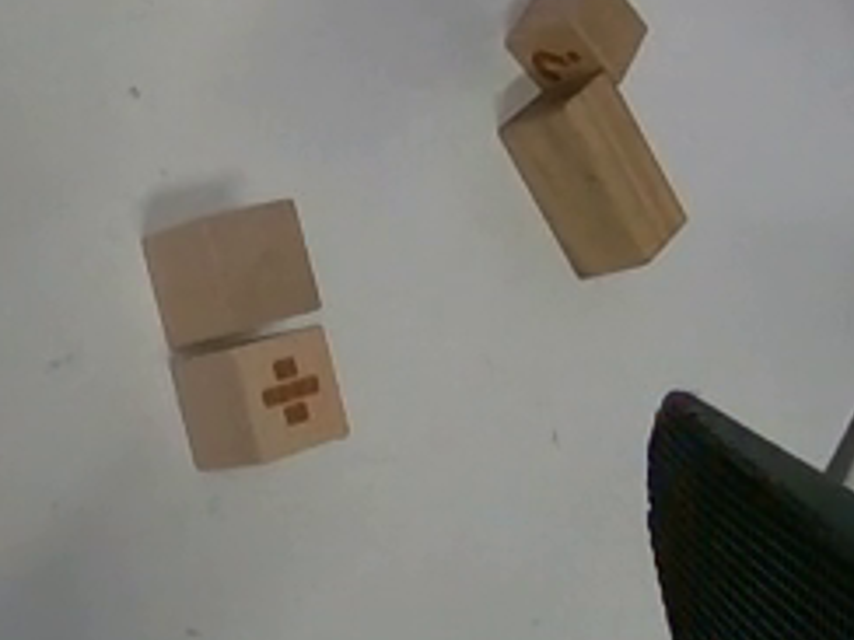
The range from the camera to the plain cube at [579, 33] is 45 cm.
The physical width of the block at [229, 278] comes out to 4 cm.
The picture puts the block at [229, 278] at a depth of 34 cm.
